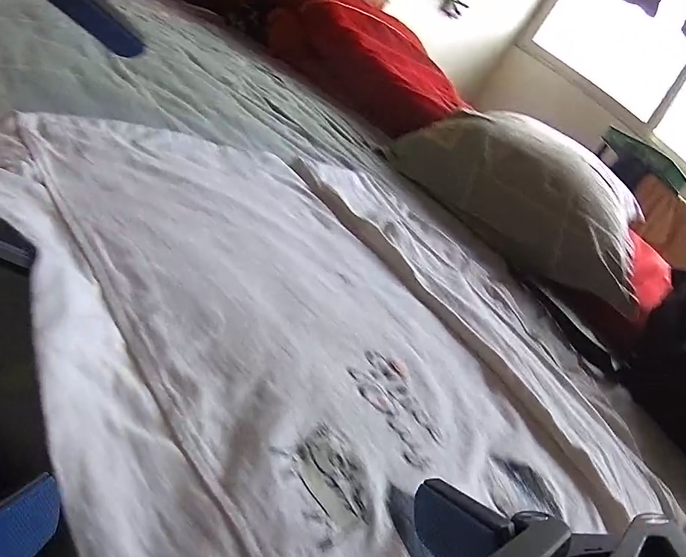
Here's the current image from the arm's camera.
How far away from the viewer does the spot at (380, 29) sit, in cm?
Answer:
Estimated at 122.6 centimeters.
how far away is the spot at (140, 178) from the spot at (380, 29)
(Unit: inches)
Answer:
Around 42.2 inches, point to point.
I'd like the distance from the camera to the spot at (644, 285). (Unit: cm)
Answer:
85.2 centimeters.
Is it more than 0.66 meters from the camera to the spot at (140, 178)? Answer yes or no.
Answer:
No.
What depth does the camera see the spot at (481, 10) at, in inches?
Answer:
Looks like 91.3 inches.
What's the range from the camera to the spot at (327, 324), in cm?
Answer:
30.7 centimeters or so.
